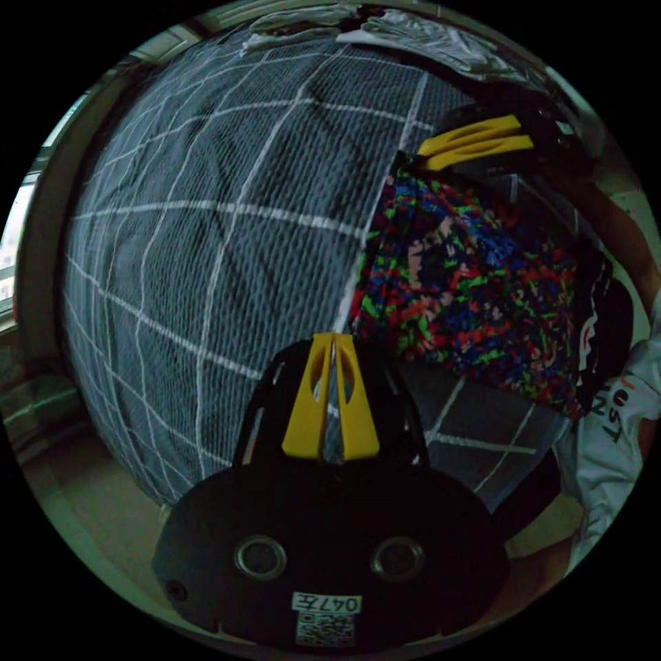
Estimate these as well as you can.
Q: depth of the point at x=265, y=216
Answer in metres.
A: 0.193 m
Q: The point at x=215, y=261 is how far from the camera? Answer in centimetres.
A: 20.7 cm
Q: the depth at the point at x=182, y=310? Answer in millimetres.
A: 223 mm
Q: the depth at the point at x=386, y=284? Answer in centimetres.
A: 18.6 cm
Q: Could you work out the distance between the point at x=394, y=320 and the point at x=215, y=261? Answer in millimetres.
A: 225 mm
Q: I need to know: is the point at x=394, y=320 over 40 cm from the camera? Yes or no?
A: no
